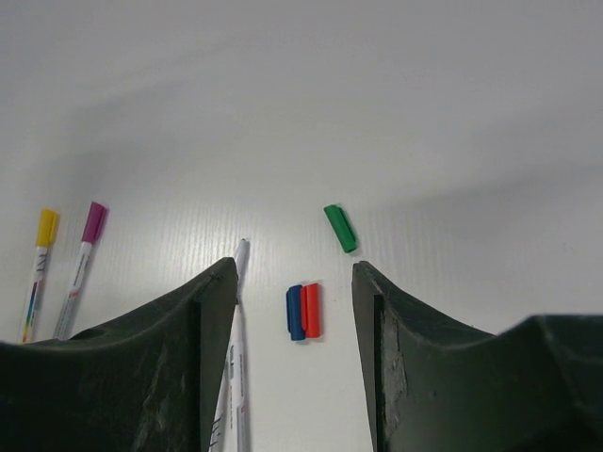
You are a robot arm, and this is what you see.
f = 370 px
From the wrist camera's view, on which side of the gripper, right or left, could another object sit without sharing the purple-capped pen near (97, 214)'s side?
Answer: right
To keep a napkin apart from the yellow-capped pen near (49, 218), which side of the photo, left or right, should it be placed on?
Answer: right
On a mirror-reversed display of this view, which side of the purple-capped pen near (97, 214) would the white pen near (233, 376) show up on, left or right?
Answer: left
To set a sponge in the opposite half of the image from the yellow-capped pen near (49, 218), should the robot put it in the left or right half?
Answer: right
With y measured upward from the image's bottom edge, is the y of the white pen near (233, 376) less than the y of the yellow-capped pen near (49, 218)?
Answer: yes
